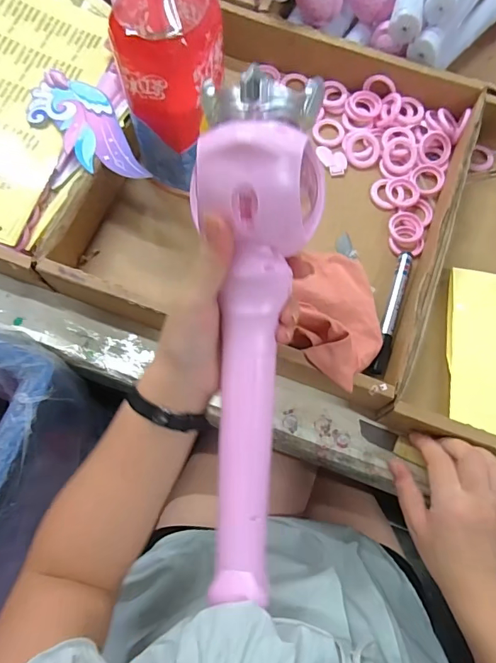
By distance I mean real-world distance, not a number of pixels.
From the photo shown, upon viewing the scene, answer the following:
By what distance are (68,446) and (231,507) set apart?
0.216m

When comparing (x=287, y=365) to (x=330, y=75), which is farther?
(x=330, y=75)

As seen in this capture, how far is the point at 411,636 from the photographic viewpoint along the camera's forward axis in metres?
0.406

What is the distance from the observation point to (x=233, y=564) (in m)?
0.304

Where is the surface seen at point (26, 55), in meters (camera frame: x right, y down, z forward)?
(-0.236, -0.293, 0.522)

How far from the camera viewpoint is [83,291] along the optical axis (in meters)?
0.419

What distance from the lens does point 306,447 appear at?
413mm

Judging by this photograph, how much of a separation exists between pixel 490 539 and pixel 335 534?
171 mm

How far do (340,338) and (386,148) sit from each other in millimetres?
271

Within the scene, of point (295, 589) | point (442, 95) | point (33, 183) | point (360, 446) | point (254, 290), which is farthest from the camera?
point (442, 95)

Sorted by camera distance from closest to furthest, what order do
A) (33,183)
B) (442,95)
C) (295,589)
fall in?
(295,589) → (33,183) → (442,95)

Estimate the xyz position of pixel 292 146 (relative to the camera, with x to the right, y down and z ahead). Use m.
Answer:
(0.026, -0.102, 0.261)

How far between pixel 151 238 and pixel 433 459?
352 mm

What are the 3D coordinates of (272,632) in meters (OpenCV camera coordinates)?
(0.016, 0.192, 0.263)

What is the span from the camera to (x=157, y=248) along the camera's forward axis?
48.2 centimetres

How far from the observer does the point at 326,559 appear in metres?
0.398

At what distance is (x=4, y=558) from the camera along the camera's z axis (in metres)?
0.376

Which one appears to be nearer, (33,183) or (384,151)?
(33,183)

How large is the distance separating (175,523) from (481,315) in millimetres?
395

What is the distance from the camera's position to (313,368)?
38.2 centimetres

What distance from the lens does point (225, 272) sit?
28.3 cm

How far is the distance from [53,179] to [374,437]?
0.410 m

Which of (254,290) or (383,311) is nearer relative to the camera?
(254,290)
